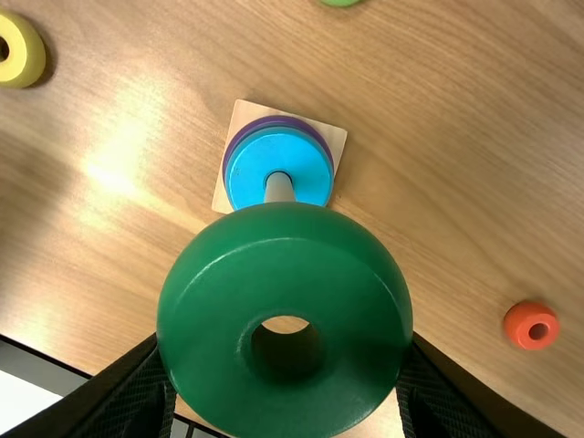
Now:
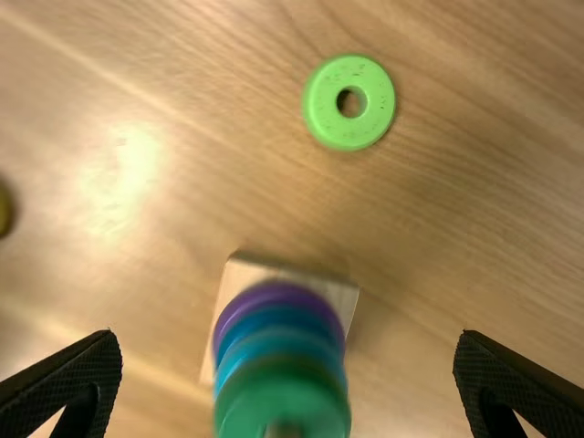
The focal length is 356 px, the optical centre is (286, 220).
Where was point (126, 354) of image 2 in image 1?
[148, 193]
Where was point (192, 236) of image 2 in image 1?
[205, 85]
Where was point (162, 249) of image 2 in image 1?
[180, 97]
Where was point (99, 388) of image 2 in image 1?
on the gripper
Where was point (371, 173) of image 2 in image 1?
[361, 31]
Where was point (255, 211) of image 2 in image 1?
[260, 63]
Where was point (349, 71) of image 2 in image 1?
out of view
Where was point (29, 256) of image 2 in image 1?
[67, 101]
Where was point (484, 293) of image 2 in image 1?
[456, 147]
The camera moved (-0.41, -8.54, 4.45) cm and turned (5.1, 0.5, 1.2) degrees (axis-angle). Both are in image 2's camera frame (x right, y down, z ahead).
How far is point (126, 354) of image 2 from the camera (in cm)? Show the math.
In image 1: (148, 193)
Lens distortion: small
Corrected for the turn = (148, 193) rotated by (-5.1, -0.5, -1.2) degrees = (145, 228)
Disparity in y = 228 - 354 = -126 px
Pixels from centre = 228 - 220 = 8 px
Depth = (focal length × move down - pixels from centre × move ahead) / disparity = (356 × (-8.54) - 8 × 4.45) / (-126) = (-3040.24 - 35.6) / (-126) = -3075.84 / (-126) = 24.4 cm
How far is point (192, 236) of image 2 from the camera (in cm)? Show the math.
In image 1: (205, 85)
Lens distortion: small
Corrected for the turn = (205, 85) rotated by (-5.1, -0.5, -1.2) degrees = (202, 122)
Disparity in y = 122 - 236 = -114 px
Pixels from centre = 122 - 220 = -98 px
Depth = (focal length × move down - pixels from centre × move ahead) / disparity = (356 × (-8.54) - (-98) × 4.45) / (-114) = (-3040.24 - (-436.1)) / (-114) = -2604.14 / (-114) = 22.8 cm
